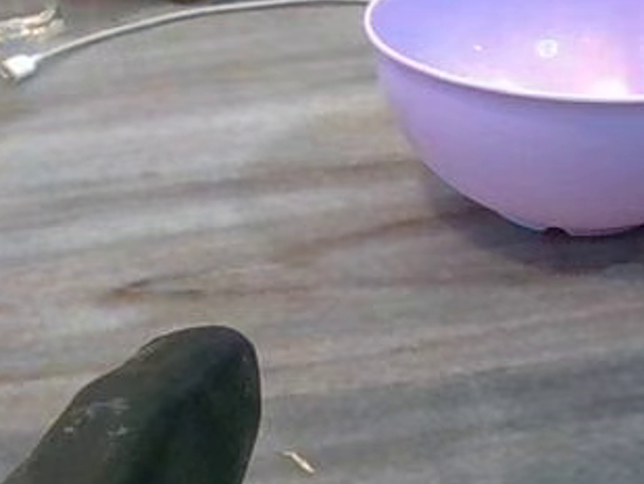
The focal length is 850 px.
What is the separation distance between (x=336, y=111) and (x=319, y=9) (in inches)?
5.60

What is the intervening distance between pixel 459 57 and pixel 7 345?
0.576ft

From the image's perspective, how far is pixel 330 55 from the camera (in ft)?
1.393

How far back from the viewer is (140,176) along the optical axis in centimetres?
33.1

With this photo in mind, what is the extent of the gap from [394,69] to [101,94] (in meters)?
0.202

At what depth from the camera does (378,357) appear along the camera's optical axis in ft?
0.742

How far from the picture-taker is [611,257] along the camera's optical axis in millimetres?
252

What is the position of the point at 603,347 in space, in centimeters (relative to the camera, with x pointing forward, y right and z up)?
(22.0, 7.6, -2.9)

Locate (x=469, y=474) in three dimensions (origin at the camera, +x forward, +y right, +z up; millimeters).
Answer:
(188, 34, -54)

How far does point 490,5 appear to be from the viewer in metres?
0.315

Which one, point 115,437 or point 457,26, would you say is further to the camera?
point 457,26

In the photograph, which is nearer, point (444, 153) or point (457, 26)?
point (444, 153)

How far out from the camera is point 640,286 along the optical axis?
0.239 meters

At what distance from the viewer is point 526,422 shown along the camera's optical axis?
199 millimetres

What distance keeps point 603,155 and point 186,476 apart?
167mm

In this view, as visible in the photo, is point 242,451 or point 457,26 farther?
point 457,26

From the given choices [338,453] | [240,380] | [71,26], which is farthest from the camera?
[71,26]

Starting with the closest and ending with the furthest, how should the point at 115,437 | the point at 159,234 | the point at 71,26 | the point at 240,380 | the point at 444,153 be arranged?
1. the point at 115,437
2. the point at 240,380
3. the point at 444,153
4. the point at 159,234
5. the point at 71,26

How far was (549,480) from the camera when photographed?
183 millimetres

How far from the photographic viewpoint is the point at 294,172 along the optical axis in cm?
32.3

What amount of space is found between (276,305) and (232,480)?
0.157 m

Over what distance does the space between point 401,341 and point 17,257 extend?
134 mm

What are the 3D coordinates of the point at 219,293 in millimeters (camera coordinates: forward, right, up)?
(260, -30, -16)
